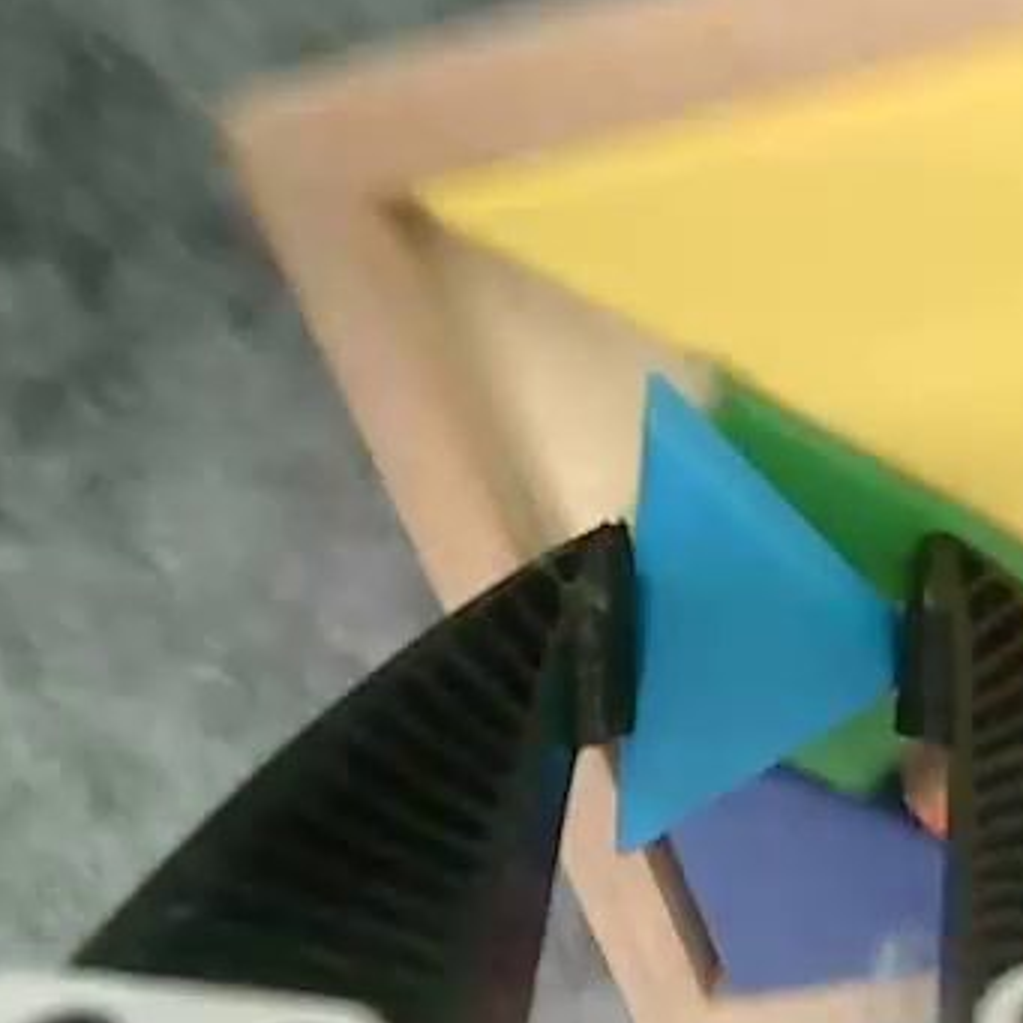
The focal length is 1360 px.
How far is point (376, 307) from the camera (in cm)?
11.6
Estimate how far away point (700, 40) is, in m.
0.105
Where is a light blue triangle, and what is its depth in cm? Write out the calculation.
Location: (763, 631)
Edges: (641, 614), (893, 629)
Span in the image = √((893 − 641)² + (629 − 614)²) = 252 px
True span ≈ 2.1 cm
Distance = focal length × true span / span in the image = 1360 × 2.1 / 252 = 11.3 cm
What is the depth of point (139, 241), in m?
0.123
